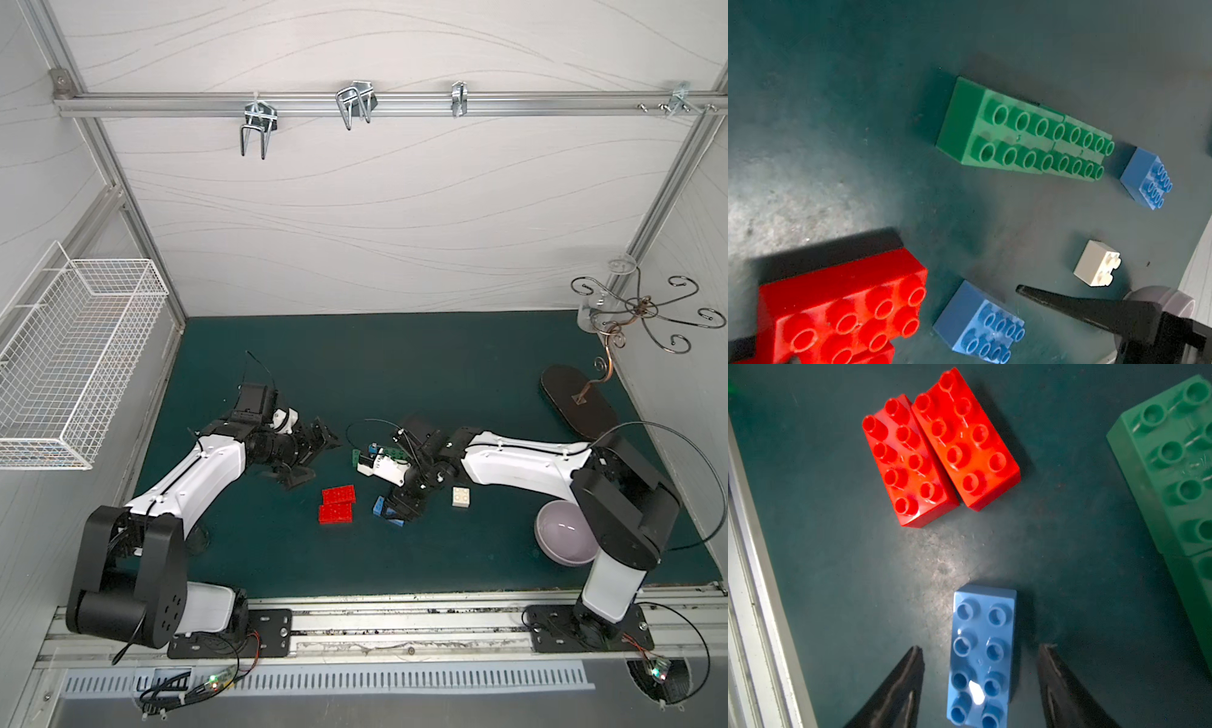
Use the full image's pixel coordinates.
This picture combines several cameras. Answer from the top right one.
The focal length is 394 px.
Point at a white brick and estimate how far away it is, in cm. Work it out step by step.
Position in the image: (1098, 262)
Opposite edges: (1088, 284), (1107, 245)
Size in pixels = √((1107 − 1088)² + (284 − 245)²) = 43 px
True size ≈ 3.5 cm
Distance = focal length × true size ÷ size in pixels = 394 × 3.5 ÷ 43 = 32.1 cm
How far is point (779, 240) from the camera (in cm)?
14.1
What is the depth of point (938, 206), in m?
0.192
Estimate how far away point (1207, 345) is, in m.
0.220
